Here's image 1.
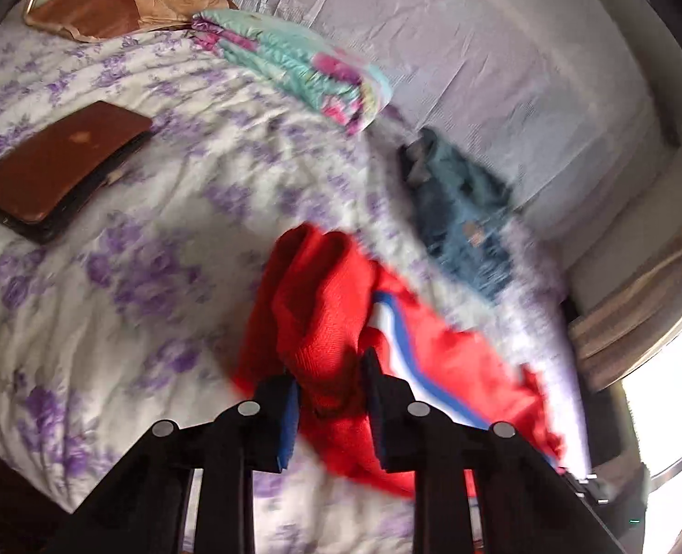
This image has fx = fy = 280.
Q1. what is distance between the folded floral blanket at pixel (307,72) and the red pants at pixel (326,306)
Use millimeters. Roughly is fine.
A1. 484

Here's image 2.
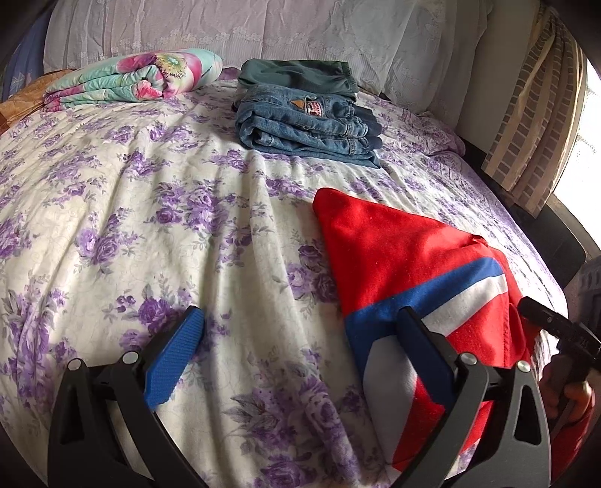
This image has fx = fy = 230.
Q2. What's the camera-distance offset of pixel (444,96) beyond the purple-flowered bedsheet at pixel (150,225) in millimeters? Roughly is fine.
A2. 569

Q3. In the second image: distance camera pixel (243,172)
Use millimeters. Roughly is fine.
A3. 214

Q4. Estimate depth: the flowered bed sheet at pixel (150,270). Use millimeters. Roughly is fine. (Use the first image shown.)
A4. 126

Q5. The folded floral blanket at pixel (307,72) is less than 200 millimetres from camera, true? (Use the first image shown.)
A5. no

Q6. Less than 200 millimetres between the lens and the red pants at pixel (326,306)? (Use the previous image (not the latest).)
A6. yes

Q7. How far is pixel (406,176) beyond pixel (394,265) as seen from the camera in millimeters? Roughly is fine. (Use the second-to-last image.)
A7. 221

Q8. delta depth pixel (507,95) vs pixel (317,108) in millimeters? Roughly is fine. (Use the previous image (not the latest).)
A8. 212

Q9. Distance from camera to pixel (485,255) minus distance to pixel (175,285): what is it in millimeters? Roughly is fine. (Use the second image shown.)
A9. 32

